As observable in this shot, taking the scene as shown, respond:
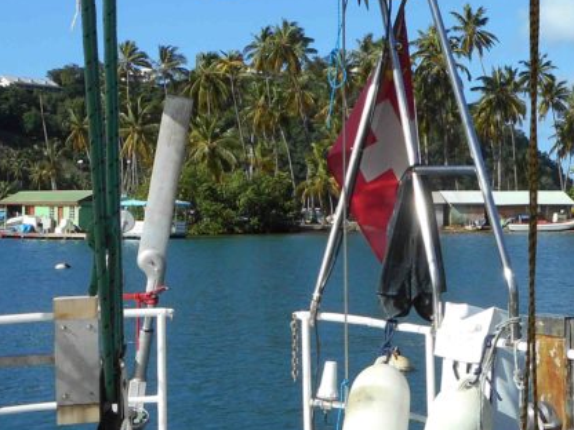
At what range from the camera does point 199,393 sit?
14963 mm

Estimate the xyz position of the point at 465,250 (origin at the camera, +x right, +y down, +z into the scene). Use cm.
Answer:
(942, 185, 5098)

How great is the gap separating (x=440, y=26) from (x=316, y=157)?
35.1 m

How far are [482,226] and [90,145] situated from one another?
62.9 m

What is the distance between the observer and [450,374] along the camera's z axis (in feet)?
16.1

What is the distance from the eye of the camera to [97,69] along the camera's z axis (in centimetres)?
183

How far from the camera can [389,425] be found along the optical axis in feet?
15.1

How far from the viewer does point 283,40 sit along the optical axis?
42.0m

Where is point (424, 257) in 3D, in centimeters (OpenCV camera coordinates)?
(72, 22, 511)

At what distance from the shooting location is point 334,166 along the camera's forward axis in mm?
5712

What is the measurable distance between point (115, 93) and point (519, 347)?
2969 mm

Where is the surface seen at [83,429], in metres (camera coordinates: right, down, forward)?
(-2.41, 2.59, 12.32)

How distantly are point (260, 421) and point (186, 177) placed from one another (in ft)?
141

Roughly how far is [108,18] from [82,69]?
0.39 ft

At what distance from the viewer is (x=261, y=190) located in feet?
179

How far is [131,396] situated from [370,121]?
1.87 m

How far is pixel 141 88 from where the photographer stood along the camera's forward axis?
48.6 m

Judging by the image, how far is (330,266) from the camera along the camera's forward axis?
17.7 feet
